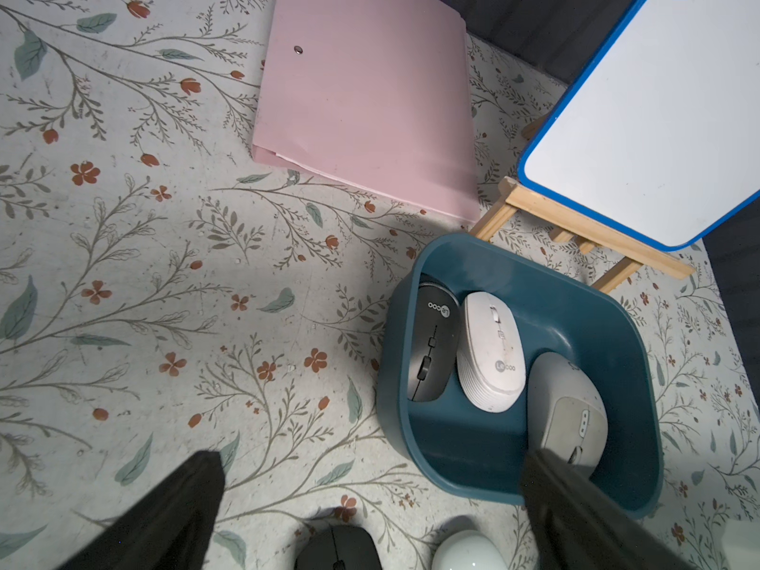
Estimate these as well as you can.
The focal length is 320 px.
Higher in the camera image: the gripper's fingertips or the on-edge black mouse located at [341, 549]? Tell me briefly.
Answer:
The gripper's fingertips are higher in the camera image.
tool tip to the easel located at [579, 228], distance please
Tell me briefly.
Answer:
Around 270 millimetres, I'd say.
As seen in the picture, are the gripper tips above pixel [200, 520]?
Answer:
Yes.
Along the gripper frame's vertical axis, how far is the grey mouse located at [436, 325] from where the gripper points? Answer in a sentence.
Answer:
In the gripper's own frame, the vertical correction needed to align with the grey mouse located at [436, 325] is 51 millimetres down.
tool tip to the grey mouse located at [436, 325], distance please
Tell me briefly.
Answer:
Around 164 millimetres, I'd say.
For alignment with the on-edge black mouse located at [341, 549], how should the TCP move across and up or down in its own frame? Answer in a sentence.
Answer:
Go 16 millimetres to the left and 135 millimetres down.
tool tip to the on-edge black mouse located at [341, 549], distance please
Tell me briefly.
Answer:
Around 142 millimetres, I'd say.
